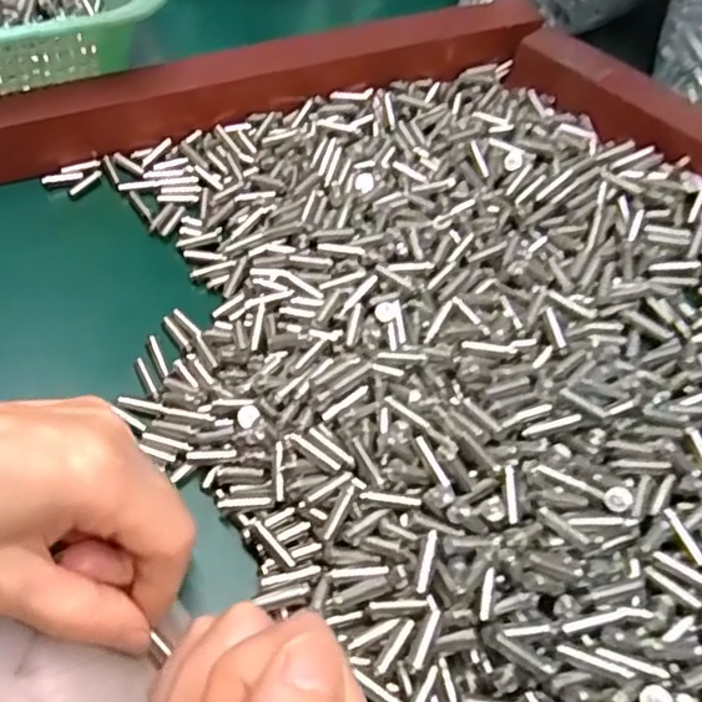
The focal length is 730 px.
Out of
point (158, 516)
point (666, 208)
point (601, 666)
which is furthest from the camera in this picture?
point (666, 208)

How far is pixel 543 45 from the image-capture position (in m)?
0.426

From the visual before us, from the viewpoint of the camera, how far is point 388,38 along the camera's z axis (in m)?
0.409

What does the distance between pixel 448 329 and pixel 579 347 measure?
0.062m

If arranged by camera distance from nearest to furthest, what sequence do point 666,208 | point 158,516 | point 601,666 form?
point 158,516, point 601,666, point 666,208

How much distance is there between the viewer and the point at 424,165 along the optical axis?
0.395 m

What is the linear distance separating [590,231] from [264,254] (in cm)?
16.0

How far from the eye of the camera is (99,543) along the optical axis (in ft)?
0.772

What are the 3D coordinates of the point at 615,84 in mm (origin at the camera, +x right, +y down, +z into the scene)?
(134, -146, 418)

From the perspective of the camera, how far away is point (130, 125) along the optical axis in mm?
357

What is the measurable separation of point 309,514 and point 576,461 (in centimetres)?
10.5

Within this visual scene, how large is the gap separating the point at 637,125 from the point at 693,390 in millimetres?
147

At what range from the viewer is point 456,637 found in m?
0.257

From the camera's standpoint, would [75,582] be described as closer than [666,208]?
Yes

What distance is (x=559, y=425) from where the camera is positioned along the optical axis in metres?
0.309

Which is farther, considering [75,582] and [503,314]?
[503,314]

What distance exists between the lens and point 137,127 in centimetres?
36.0

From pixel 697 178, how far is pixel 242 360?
248mm

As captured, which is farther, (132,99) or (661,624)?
(132,99)

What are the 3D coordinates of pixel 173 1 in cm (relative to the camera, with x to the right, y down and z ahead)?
(-12.8, -25.2, 48.5)

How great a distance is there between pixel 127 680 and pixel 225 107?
280 mm

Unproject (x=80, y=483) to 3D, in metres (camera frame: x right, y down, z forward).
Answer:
(-0.079, 0.037, 0.201)

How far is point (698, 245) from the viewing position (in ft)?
1.288
